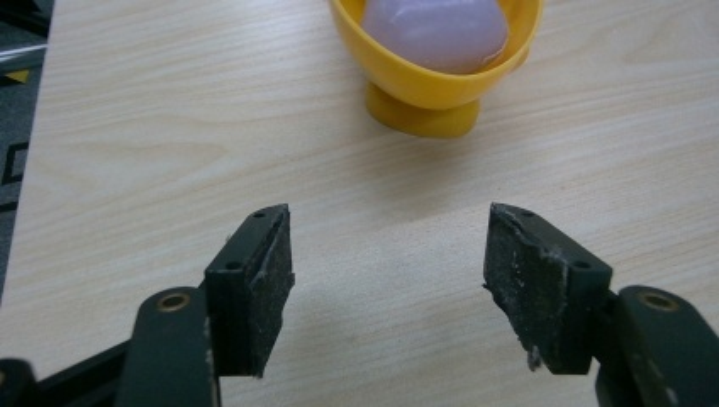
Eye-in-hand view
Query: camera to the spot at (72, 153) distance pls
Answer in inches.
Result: 6.3 inches
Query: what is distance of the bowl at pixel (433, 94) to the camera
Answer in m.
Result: 0.112 metres
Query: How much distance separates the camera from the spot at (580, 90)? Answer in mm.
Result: 179 millimetres
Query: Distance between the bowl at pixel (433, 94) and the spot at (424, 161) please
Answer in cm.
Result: 5.0 centimetres
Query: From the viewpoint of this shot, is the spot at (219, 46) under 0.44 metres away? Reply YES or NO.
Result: YES
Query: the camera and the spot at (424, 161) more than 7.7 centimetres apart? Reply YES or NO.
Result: YES
